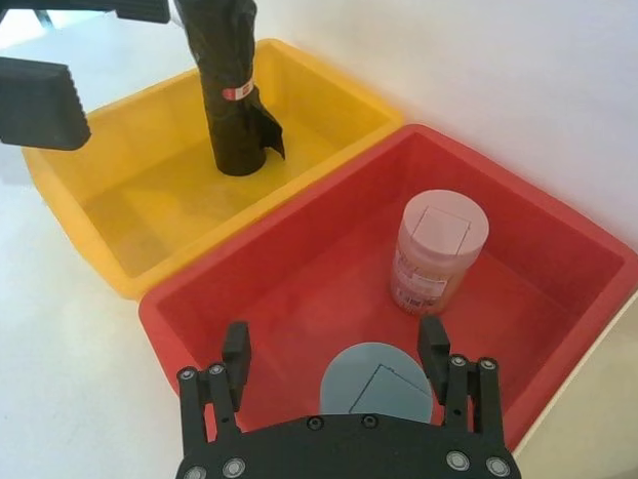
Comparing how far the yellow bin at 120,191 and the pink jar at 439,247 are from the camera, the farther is the yellow bin.
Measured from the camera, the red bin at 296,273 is 11.9 inches away.
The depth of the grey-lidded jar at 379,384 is 6.9 inches.
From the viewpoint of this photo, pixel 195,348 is 10.3 inches away.
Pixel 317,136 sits 15.6 inches from the camera.
